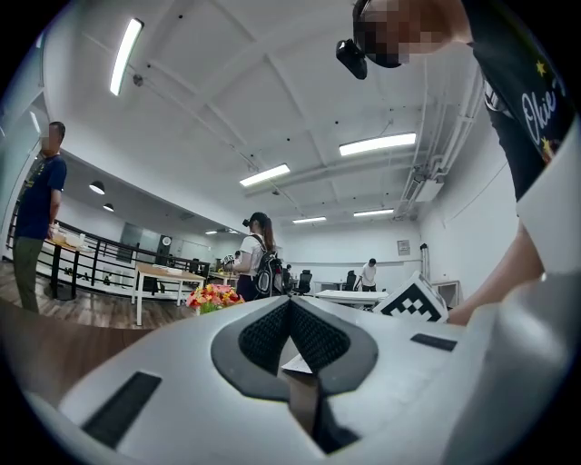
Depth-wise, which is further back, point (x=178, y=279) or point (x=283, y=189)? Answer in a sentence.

Of point (x=178, y=279) and point (x=283, y=189), the more remote from the camera is point (x=283, y=189).

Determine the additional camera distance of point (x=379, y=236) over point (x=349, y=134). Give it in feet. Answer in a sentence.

Taking point (x=349, y=134) as the reference, point (x=379, y=236) is farther away by 7.3 ft.

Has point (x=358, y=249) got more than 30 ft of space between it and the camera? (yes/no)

No

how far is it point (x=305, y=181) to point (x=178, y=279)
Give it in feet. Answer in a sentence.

As the crow flies, point (x=305, y=181) to point (x=178, y=279) is 11.1 ft.

